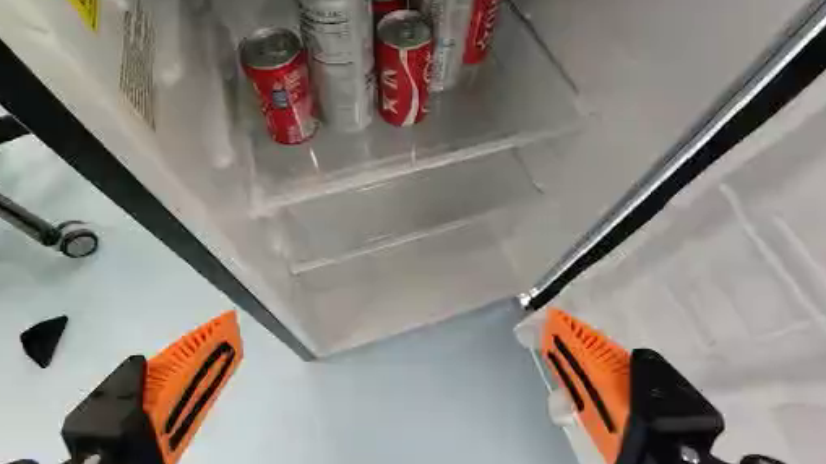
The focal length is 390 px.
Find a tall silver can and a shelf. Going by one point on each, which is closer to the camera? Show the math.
Tall silver can: at (336, 41), depth: about 32.8 cm
Shelf: at (409, 166), depth: about 41.1 cm
Compare the depths: 32.8 < 41.1
Closer to the camera: tall silver can
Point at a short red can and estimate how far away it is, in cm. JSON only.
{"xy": [279, 90], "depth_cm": 35.5}
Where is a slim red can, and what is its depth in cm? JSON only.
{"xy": [486, 8], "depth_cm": 41.7}
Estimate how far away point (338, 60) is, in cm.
34.5
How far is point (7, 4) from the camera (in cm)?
11.9
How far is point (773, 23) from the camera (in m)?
0.258
